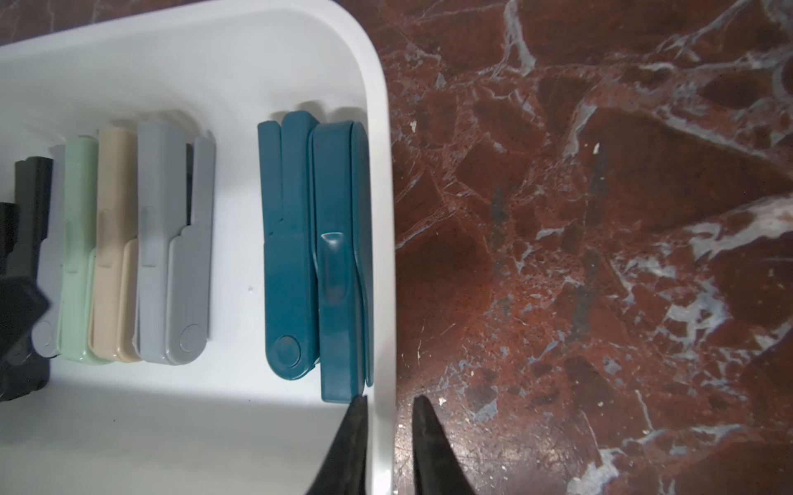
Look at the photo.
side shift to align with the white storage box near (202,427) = left 131 millimetres
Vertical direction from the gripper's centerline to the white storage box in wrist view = down
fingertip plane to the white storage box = 60 millimetres
